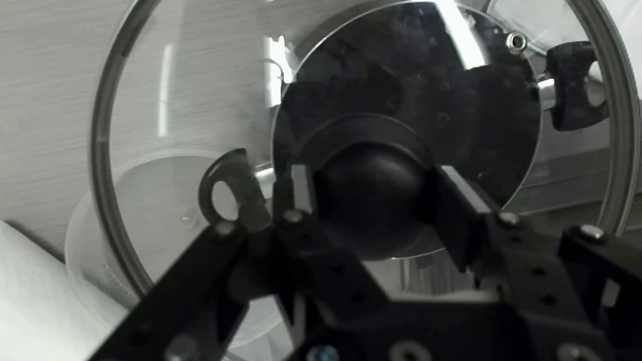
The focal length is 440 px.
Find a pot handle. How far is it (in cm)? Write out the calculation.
Pixel: (571, 57)
Opposite edges: (564, 43), (583, 128)
Span in pixels = √((583 - 564)² + (128 - 43)²) = 87 px
Real span ≈ 7.9 cm
Depth = focal length · real span / span in pixels = 440 · 7.9 / 87 = 40.0 cm
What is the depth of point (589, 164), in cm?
50.6
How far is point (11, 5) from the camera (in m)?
0.43
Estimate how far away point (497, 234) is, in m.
0.12
